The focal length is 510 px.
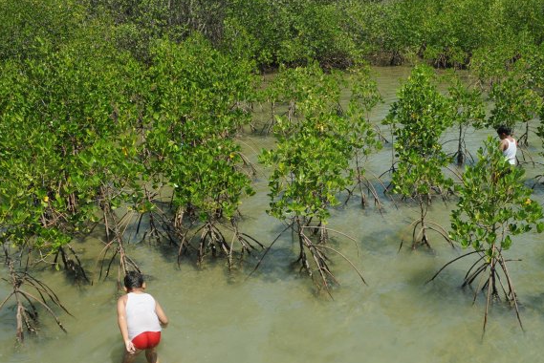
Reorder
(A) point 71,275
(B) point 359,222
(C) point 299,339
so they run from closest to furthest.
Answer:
(C) point 299,339 < (A) point 71,275 < (B) point 359,222

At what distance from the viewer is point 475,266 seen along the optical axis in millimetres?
10585

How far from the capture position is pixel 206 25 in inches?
1237

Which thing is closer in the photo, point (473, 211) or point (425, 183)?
point (473, 211)

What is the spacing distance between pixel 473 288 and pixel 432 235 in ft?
7.68

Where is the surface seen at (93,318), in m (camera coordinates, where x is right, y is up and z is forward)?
(-3.26, -2.51, 9.61)

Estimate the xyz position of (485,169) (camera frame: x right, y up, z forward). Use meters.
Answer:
(3.93, 0.22, 9.18)

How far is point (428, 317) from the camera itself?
9.07 m

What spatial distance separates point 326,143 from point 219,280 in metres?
3.57

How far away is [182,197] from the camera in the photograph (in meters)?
10.5

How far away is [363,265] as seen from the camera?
11.0 meters

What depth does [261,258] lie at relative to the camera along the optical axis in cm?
1089

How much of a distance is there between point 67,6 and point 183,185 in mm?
17727

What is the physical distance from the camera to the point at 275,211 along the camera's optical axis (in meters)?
9.90

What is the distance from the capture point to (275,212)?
32.5 ft

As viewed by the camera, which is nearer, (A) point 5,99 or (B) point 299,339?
(B) point 299,339

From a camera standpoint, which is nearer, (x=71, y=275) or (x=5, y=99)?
(x=71, y=275)

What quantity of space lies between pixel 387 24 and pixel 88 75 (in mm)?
25273

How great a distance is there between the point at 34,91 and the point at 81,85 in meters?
1.46

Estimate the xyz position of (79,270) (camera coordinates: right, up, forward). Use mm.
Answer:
(-3937, -1832, 10779)

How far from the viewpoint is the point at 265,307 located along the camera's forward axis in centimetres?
968

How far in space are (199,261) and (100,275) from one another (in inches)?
79.2

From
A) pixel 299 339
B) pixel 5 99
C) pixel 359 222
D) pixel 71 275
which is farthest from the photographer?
pixel 5 99
